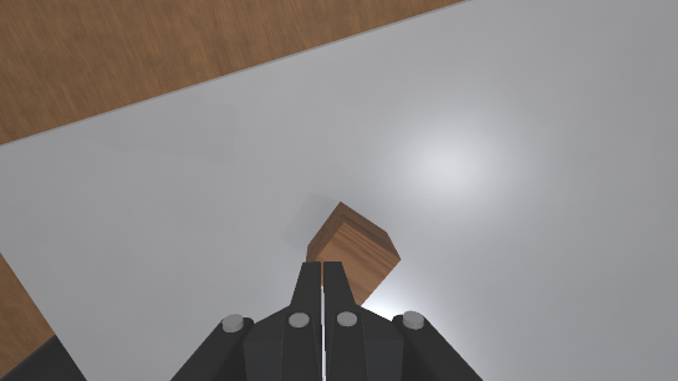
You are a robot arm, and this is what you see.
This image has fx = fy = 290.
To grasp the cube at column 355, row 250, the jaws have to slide right.
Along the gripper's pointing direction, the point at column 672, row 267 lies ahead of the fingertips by 16.5 centimetres.
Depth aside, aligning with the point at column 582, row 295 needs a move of 26.7 centimetres right and 10.8 centimetres down.
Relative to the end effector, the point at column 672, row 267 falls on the right.
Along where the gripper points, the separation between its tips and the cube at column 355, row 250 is 11.4 centimetres.
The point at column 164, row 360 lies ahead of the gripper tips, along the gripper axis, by 17.9 centimetres.
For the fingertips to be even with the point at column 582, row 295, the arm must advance 16.7 centimetres.
